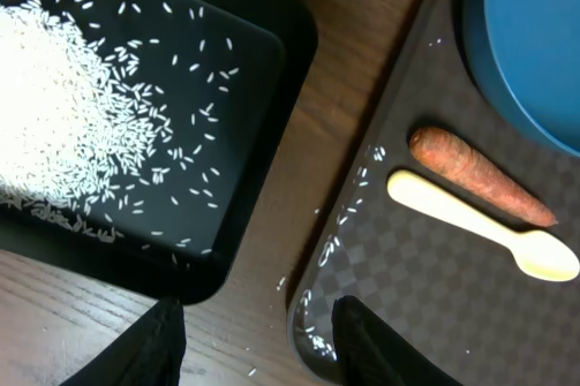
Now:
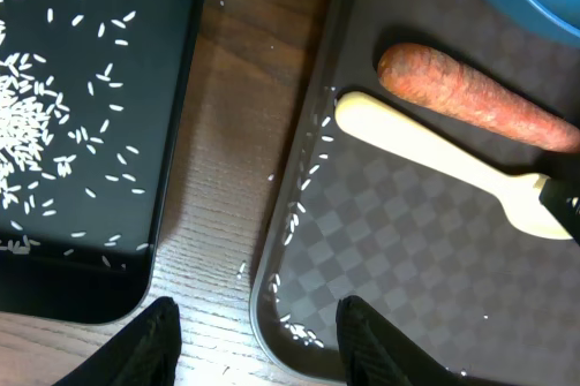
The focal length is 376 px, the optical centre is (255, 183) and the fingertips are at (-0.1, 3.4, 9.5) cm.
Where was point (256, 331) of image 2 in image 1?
[290, 338]
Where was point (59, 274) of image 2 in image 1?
[136, 264]
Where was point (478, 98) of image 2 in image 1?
[481, 174]
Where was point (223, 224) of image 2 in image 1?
[271, 242]
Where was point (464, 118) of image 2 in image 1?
[468, 187]
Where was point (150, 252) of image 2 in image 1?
[215, 257]
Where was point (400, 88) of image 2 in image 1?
[427, 158]
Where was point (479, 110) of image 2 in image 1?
[480, 183]
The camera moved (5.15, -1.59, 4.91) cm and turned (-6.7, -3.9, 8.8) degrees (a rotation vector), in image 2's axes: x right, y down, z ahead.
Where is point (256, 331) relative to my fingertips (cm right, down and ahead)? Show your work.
Same point in image 1: (290, 338)
Lens distortion: small
Without the rotation = (290, 338) rotated by (6.7, 3.9, -8.8) degrees = (333, 281)
Disparity in x = 333 - 256 = 77 px
Pixels from centre = 333 - 255 = 78 px
Depth = (focal length · move right - pixels from centre · move ahead) / disparity = (376 · 5.15 - 78 · 4.91) / 77 = (1936.4 - 382.98) / 77 = 1553.42 / 77 = 20.2 cm
Right of the camera = (x - centre x) · depth / focal length = (256 - 255) · 20.2 / 376 = 0.1 cm
Down from the camera = (y - centre y) · depth / focal length = (331 - 183) · 20.2 / 376 = 8.0 cm
From the fingertips = (right, down, depth) - fingertips = (0.1, 8.0, 20.2) - (-0.1, 3.4, 9.5) = (0.2, 4.6, 10.7) cm
Between the fingers? no
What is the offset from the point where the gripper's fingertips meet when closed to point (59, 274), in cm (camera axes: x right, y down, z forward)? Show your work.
Same point in image 1: (136, 264)
Lens distortion: small
Without the rotation = (136, 264) rotated by (6.7, 3.9, -8.8) degrees = (175, 233)
Disparity in x = 175 - 59 = 116 px
Pixels from centre = 175 - 255 = -80 px
Depth = (focal length · move right - pixels from centre · move ahead) / disparity = (376 · 5.15 - (-80) · 4.91) / 116 = (1936.4 - (-392.8)) / 116 = 2329.2 / 116 = 20.1 cm
Right of the camera = (x - centre x) · depth / focal length = (59 - 255) · 20.1 / 376 = -10.5 cm
Down from the camera = (y - centre y) · depth / focal length = (274 - 183) · 20.1 / 376 = 4.9 cm
From the fingertips = (right, down, depth) - fingertips = (-10.5, 4.9, 20.1) - (-0.1, 3.4, 9.5) = (-10.4, 1.5, 10.6) cm
Between the fingers? no
